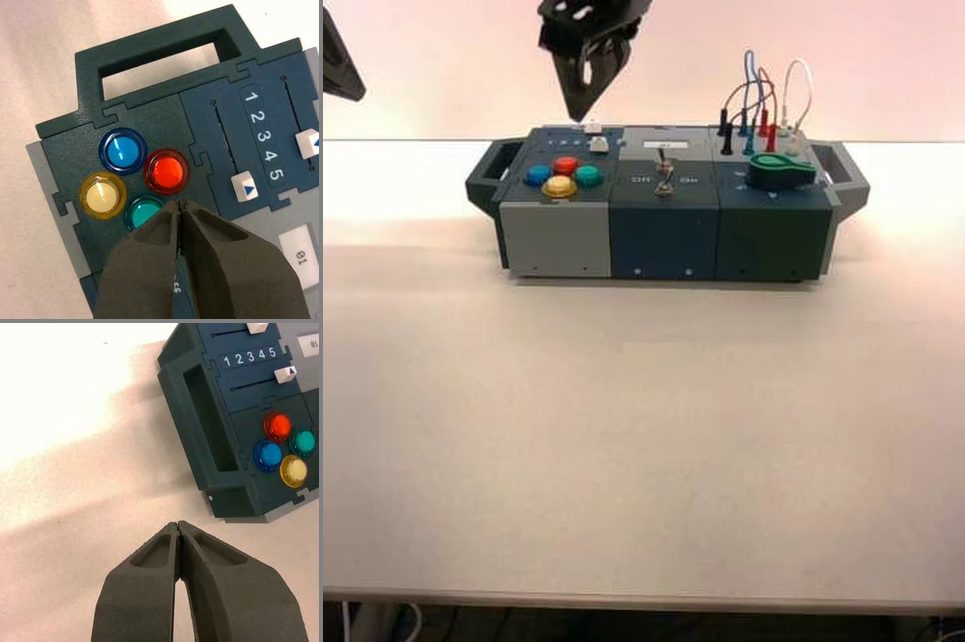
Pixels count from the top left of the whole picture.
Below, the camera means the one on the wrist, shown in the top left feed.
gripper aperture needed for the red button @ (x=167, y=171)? 0.032 metres
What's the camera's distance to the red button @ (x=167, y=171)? 0.194 metres
